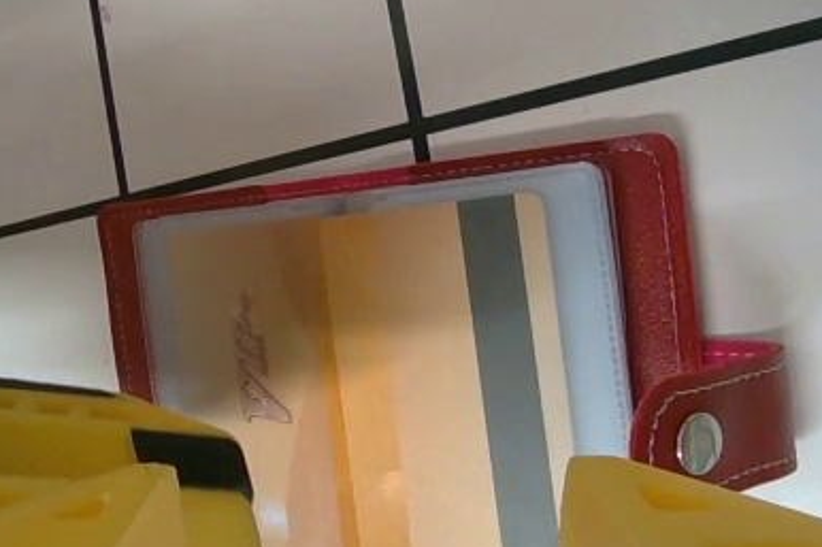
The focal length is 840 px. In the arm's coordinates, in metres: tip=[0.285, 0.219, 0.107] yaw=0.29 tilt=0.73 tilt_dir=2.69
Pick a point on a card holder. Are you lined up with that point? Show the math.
Card holder: at (656, 233)
Spot straight below the gripper: (607, 368)
Gap right in the picture ~ 0.009 m
Gap up in the picture ~ 0.027 m
Picture right, in the arm's axes = (cos(yaw), sin(yaw)) = (cos(0.29), sin(0.29)) = (0.958, 0.286)
Picture up, in the arm's axes = (-sin(yaw), cos(yaw)) = (-0.286, 0.958)
Move = gap right * picture right + gap up * picture up = 0.009 * (0.958, 0.286) + 0.027 * (-0.286, 0.958) = (0.001, 0.028) m
Target = tip + move = (0.285, 0.219) + (0.001, 0.028) = (0.286, 0.247) m
Length of the move = sqrt(0.001**2 + 0.028**2) = 0.028 m
Lined up (within 0.02 m)? 0.028 >= 0.02, so no
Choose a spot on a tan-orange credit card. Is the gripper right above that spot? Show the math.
Tan-orange credit card: at (407, 401)
Spot straight below the gripper: (607, 368)
Gap right in the picture ~ -0.045 m
Gap up in the picture ~ -0.012 m
Picture right, in the arm's axes = (cos(yaw), sin(yaw)) = (cos(0.29), sin(0.29)) = (0.958, 0.286)
Picture up, in the arm's axes = (-sin(yaw), cos(yaw)) = (-0.286, 0.958)
Move = gap right * picture right + gap up * picture up = -0.045 * (0.958, 0.286) + (-0.012) * (-0.286, 0.958) = (-0.040, -0.024) m
Target = tip + move = (0.285, 0.219) + (-0.040, -0.024) = (0.245, 0.195) m
Length of the move = sqrt((-0.040)**2 + (-0.024)**2) = 0.047 m
Lined up (within 0.02 m)? 0.047 >= 0.02, so no
